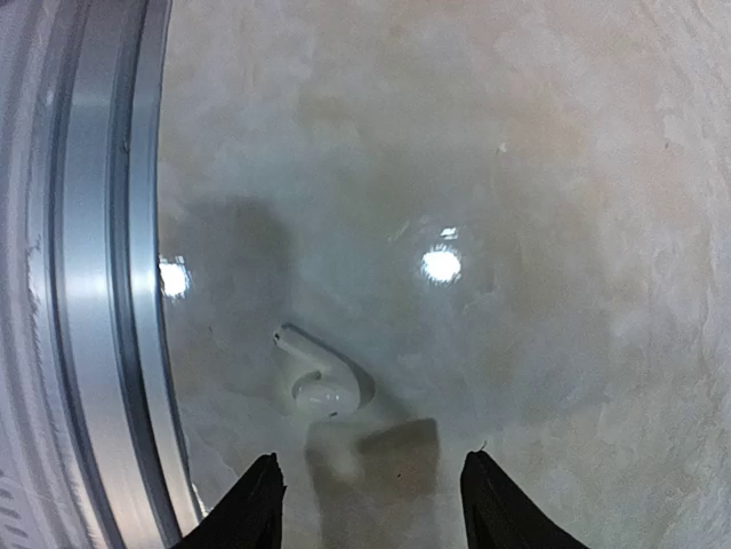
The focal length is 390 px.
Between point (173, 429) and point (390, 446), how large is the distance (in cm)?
7.1

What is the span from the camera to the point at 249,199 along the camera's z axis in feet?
0.36

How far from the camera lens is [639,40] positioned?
0.394ft

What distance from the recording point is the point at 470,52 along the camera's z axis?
0.12 m

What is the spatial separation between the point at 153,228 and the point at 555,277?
13.0cm

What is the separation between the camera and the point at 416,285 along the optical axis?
114 mm

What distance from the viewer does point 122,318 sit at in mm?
109

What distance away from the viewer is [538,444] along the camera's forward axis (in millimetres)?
118

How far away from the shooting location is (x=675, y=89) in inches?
4.77

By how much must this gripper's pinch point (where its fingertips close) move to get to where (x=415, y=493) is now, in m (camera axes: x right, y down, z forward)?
(0.015, 0.021, 0.022)

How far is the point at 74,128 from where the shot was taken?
0.11 m

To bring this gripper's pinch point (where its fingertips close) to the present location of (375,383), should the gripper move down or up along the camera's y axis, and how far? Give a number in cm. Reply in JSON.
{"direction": "up", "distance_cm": 1.9}

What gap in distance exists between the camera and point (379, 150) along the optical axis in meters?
0.11

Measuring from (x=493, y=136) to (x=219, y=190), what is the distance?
8.7cm

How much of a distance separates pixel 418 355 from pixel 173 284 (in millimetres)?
78

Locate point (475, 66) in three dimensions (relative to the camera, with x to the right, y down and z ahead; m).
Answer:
(0.037, -0.069, 0.115)

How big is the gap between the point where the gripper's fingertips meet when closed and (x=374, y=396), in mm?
26

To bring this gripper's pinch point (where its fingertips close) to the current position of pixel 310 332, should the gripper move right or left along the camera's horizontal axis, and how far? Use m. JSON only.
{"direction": "left", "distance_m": 0.018}

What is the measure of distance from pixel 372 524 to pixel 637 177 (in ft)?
0.52

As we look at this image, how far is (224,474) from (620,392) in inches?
5.66

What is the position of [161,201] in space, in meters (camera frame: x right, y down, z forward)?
(-0.064, -0.022, 0.109)

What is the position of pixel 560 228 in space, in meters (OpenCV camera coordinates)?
(0.064, -0.015, 0.117)
